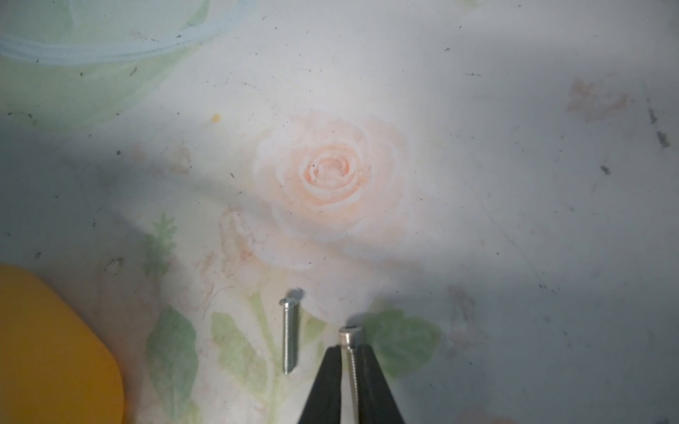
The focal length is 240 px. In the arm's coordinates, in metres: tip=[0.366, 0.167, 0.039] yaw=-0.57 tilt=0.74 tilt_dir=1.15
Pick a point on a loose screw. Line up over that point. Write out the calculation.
Loose screw: at (289, 334)
Where the gripper would land: (351, 343)
Error right in the image ≈ -0.033 m
Error up in the image ≈ 0.003 m
Image right, in the arm's axes = (cos(yaw), sin(yaw)) = (cos(-0.57), sin(-0.57)) = (0.842, -0.540)
Image up, in the arm's axes = (-sin(yaw), cos(yaw)) = (0.540, 0.842)
Move = error right * image right + error up * image up = -0.033 * (0.842, -0.540) + 0.003 * (0.540, 0.842) = (-0.026, 0.020) m
New position = tip + move = (0.366, 0.167) + (-0.026, 0.020) = (0.340, 0.187) m
Length of the move = sqrt((-0.026)^2 + 0.020^2) = 0.033 m
Already lined up (within 0.02 m)? 0.033 >= 0.02, so no
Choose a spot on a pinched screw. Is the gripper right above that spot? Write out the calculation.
Pinched screw: at (352, 335)
Where the gripper would land: (351, 343)
Error right in the image ≈ 0.001 m
Error up in the image ≈ 0.003 m
Image right, in the arm's axes = (cos(yaw), sin(yaw)) = (cos(-0.57), sin(-0.57)) = (0.842, -0.540)
Image up, in the arm's axes = (-sin(yaw), cos(yaw)) = (0.540, 0.842)
Move = error right * image right + error up * image up = 0.001 * (0.842, -0.540) + 0.003 * (0.540, 0.842) = (0.002, 0.002) m
New position = tip + move = (0.366, 0.167) + (0.002, 0.002) = (0.368, 0.169) m
Length of the move = sqrt(0.002^2 + 0.002^2) = 0.003 m
Lined up (within 0.02 m)? 0.003 < 0.02, so yes
